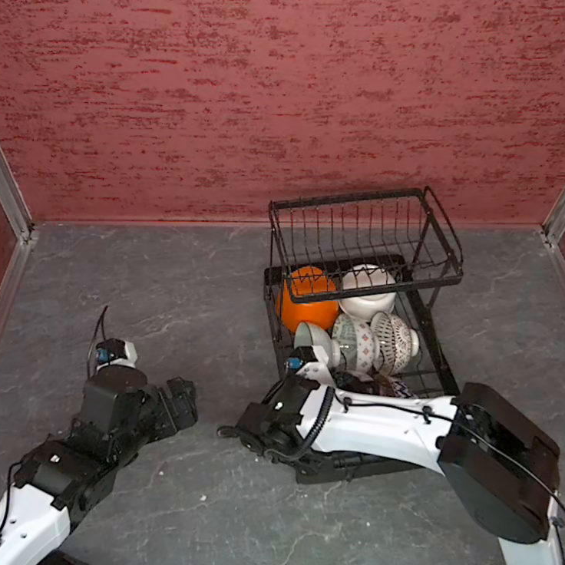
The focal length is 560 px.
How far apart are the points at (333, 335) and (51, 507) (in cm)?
59.3
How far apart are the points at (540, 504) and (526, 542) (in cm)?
5.4
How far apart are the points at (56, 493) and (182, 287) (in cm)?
61.7
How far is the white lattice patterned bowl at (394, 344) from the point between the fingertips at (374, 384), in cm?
9.7
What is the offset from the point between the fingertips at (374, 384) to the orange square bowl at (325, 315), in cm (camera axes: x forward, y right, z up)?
15.0, -5.9, 9.6
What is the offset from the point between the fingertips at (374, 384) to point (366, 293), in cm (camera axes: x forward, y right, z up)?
-4.3, -2.0, 14.2
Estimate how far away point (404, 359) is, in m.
0.926
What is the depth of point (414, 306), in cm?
106.0
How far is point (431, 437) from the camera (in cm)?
51.6
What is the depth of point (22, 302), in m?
1.111
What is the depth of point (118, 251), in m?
1.195
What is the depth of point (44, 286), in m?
1.132
